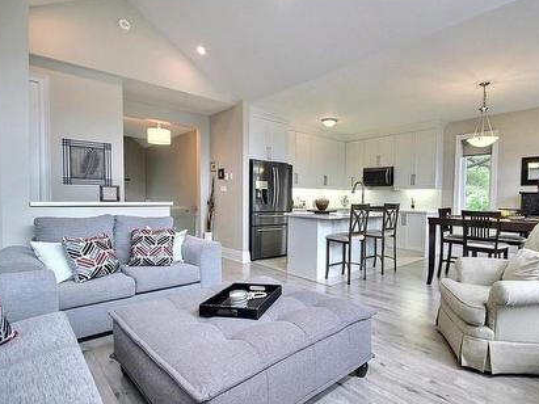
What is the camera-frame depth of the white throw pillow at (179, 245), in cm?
299.2
